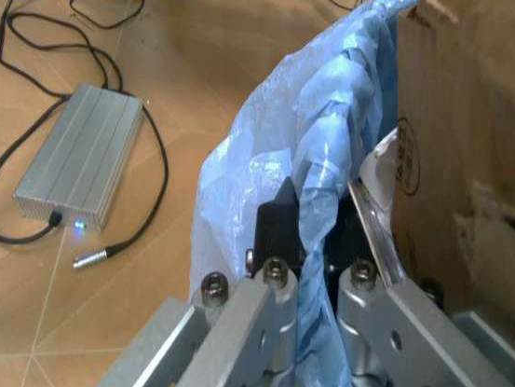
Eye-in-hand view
<question>please estimate depth for the blue bag at (261,157)
A. 31.5 cm
B. 14.7 cm</question>
<answer>B</answer>
<question>What's the biggest dimension of the grey power brick at (79,166)?
A. 40.0 cm
B. 24.4 cm</question>
<answer>B</answer>
<question>What's the camera's distance to the grey power brick at (79,166)?
A. 15.2 cm
B. 29.3 cm
C. 56.3 cm
D. 108.3 cm</question>
<answer>C</answer>
